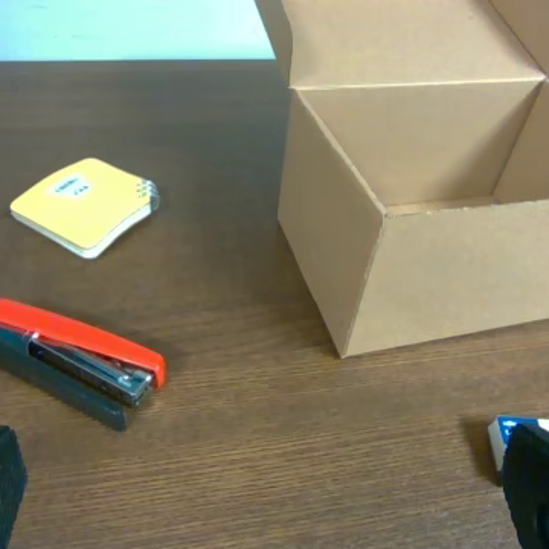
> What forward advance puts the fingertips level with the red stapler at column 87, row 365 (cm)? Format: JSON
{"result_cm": 13.2}
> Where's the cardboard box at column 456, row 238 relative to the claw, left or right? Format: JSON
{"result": "right"}
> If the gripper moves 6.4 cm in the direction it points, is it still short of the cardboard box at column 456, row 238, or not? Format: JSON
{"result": true}
